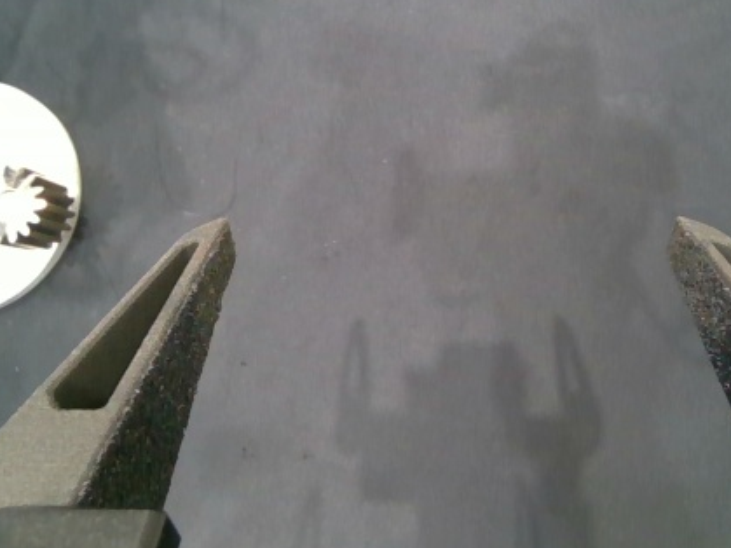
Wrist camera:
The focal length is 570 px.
Give me the range from the camera to pixel <201, 384>.
[A] 0.14 metres [B] 0.31 metres [C] 0.68 metres [D] 0.07 metres
Answer:
[B] 0.31 metres
Give me the range from the camera to pixel <398, 138>.
[A] 0.31 metres [B] 0.81 metres [C] 0.50 metres
Answer:
[A] 0.31 metres
Give me the range from the camera to pixel <220, 79>.
[A] 0.33 metres [B] 0.65 metres
Answer:
[A] 0.33 metres
Give me the range from the camera to pixel <587, 346>.
[A] 0.28 metres [B] 0.53 metres
Answer:
[A] 0.28 metres
Give me the range from the camera to pixel <316, 398>.
[A] 0.30 metres [B] 0.65 metres
Answer:
[A] 0.30 metres
